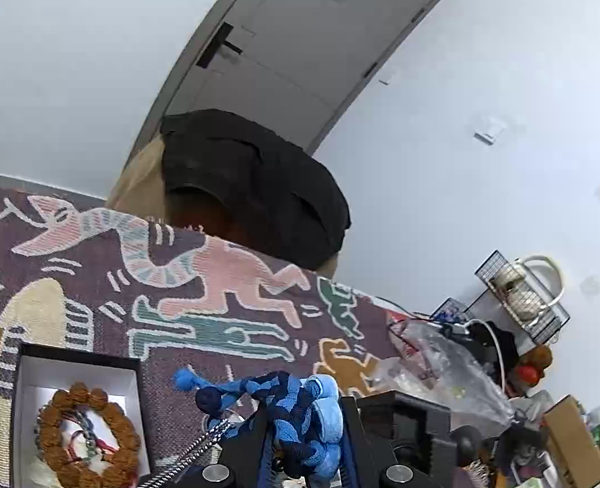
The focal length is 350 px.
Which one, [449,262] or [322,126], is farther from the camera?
[322,126]

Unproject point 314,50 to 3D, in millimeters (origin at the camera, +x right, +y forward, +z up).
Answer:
(65, 1538, 976)

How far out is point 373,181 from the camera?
1489 millimetres

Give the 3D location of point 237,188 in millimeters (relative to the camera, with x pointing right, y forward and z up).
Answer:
(-123, 685, 115)

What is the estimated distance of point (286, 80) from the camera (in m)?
1.596

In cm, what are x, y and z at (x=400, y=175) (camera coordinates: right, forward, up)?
(41.0, 138.7, 29.8)

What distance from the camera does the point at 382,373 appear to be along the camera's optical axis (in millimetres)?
494

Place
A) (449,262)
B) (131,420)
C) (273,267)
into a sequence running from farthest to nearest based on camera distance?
(449,262), (273,267), (131,420)

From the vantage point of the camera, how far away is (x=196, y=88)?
1463 millimetres

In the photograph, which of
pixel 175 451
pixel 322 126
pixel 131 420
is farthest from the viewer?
pixel 322 126

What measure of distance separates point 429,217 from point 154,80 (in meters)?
1.314

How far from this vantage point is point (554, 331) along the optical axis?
70.3 centimetres

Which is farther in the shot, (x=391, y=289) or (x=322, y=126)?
(x=322, y=126)

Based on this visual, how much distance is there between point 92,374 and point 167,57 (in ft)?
4.978

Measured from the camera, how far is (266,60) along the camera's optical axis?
4.912 ft

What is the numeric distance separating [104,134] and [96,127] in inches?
2.25

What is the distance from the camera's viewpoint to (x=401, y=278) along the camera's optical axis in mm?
1235

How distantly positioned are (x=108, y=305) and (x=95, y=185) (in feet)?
4.938

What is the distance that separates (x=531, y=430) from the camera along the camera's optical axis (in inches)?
18.24

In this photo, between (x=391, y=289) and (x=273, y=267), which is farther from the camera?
(x=391, y=289)

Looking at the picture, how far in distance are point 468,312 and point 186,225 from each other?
0.831 m

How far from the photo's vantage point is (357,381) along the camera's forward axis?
49.2 cm

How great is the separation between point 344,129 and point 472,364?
1.469 meters
